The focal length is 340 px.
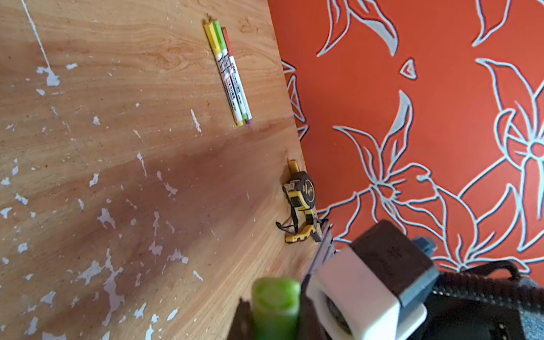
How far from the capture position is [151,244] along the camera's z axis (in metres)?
0.313

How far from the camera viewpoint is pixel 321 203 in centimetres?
87.1

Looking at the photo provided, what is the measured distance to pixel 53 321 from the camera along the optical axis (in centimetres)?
22.9

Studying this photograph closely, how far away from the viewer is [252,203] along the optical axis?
50.5 cm

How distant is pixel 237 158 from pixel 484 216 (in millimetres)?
575

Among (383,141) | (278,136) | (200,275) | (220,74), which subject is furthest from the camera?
(383,141)

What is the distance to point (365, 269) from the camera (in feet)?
0.487

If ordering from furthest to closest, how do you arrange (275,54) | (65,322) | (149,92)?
(275,54) > (149,92) > (65,322)

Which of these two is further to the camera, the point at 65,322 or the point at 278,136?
the point at 278,136

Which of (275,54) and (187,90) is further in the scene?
(275,54)

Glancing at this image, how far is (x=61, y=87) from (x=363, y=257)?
0.237m

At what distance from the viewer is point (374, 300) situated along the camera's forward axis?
5.54 inches

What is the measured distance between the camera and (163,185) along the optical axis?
335mm

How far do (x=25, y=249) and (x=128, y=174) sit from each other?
0.097 meters

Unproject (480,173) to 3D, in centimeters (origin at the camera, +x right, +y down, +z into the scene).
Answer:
(43.7, 0.3, 72.7)

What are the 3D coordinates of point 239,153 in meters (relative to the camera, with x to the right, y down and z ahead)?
(-0.046, -0.025, 0.491)

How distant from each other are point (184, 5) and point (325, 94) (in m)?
0.457

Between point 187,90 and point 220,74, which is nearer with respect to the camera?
point 187,90

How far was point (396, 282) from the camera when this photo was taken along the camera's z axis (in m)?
0.144

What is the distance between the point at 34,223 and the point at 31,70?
0.097m

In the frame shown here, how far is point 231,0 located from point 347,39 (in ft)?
1.053

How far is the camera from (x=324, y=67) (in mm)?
784

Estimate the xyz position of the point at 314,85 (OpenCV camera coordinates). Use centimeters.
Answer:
(10.2, -19.1, 80.3)
